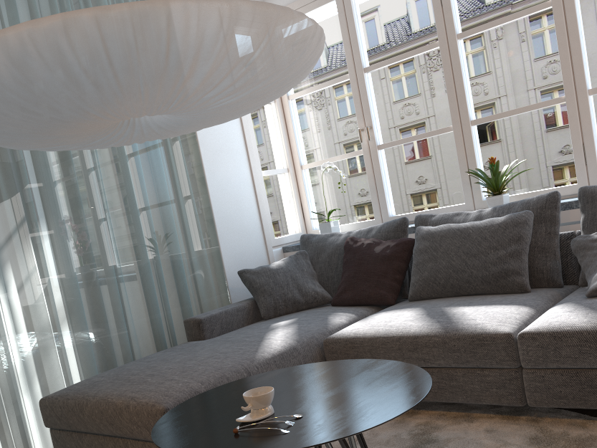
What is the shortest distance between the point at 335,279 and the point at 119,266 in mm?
1303

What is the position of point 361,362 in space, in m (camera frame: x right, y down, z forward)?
(0.22, 0.48, 2.17)

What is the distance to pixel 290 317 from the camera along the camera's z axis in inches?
144

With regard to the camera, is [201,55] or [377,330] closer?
[201,55]

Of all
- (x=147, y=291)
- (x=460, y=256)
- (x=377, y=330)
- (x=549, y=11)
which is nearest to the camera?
(x=377, y=330)

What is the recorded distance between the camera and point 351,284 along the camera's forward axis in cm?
369

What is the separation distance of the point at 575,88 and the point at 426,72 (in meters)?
61.4

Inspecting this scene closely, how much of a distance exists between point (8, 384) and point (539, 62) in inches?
2347

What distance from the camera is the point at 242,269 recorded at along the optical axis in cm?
437

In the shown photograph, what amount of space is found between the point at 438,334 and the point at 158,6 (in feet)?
5.63

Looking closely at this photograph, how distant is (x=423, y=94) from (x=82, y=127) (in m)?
63.4

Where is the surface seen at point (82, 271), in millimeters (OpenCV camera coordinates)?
(-1177, 257, 3423)

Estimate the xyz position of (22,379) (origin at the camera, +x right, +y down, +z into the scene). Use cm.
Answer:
(-137, 77, 307)

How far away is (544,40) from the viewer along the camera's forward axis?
5600cm

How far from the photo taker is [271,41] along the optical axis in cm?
202

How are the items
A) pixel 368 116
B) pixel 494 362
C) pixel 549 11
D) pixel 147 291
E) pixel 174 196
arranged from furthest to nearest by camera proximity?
pixel 549 11 → pixel 368 116 → pixel 174 196 → pixel 147 291 → pixel 494 362

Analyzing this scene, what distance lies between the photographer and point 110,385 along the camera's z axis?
109 inches

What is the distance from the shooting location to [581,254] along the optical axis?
9.63 feet

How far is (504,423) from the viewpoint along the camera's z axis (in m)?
2.56

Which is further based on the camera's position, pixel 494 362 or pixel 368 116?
pixel 368 116

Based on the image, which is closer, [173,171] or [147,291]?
[147,291]

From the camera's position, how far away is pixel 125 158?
3765 mm

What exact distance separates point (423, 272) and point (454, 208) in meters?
0.93
